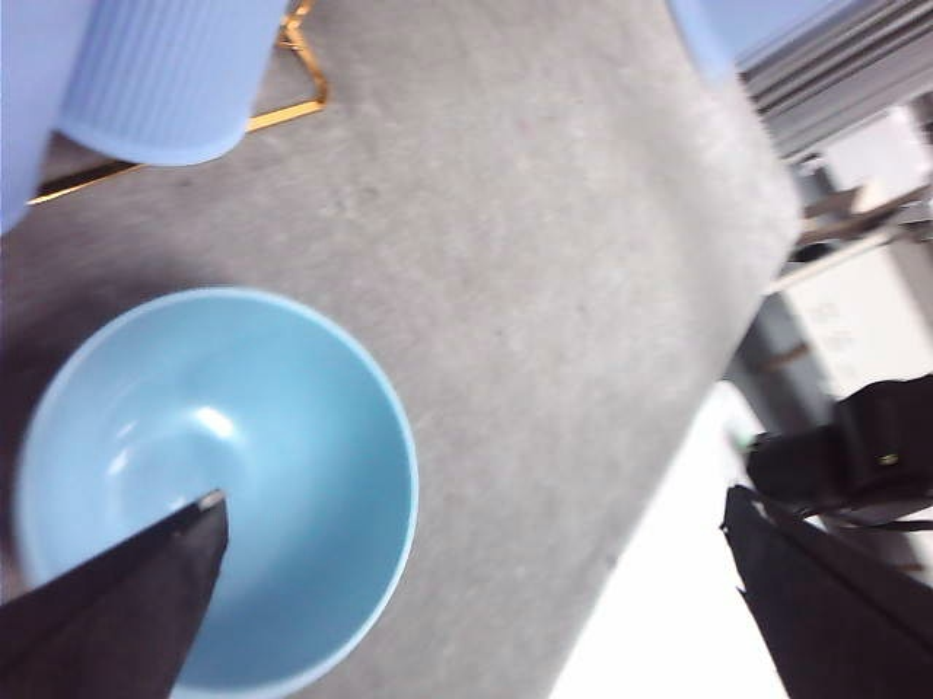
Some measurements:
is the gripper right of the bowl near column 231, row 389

Yes

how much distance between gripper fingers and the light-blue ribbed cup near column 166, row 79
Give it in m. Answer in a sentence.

Distance from the claw tips to the light-blue ribbed cup near column 166, row 79 is estimated at 0.165 m.

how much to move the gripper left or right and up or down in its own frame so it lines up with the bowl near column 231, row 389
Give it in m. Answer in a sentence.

The alignment correction needed for the bowl near column 231, row 389 in gripper coordinates is 0.092 m left and 0.028 m down.

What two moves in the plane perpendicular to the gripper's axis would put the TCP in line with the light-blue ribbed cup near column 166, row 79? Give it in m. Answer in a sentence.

The alignment correction needed for the light-blue ribbed cup near column 166, row 79 in gripper coordinates is 0.094 m left and 0.077 m up.

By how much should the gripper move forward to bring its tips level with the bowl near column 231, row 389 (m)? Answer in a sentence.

Along the tool axis, the bowl near column 231, row 389 sits beyond the tool tip by 0.119 m.

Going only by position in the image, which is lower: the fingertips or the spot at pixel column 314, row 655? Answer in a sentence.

The spot at pixel column 314, row 655 is lower in the image.

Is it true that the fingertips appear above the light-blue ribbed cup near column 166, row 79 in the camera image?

No.

